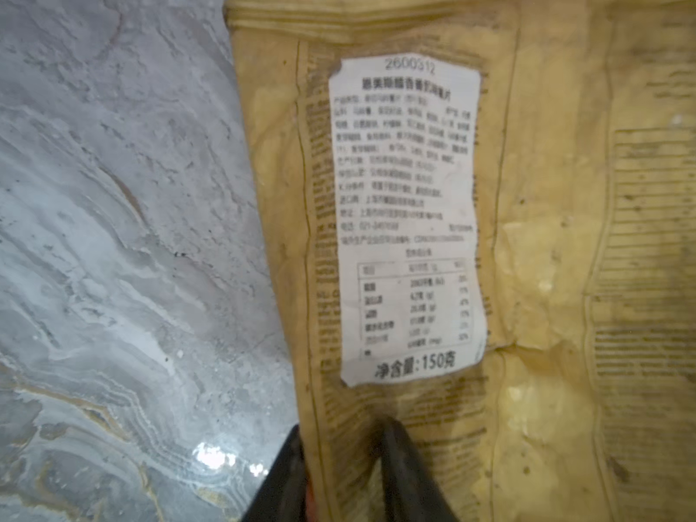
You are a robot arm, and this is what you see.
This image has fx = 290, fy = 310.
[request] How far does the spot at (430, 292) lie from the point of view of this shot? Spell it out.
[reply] ninety-two millimetres
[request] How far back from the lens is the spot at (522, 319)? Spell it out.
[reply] one hundred nine millimetres
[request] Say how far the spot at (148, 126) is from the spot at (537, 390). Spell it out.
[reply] one hundred seventy-one millimetres
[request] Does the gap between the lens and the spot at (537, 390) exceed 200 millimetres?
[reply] no
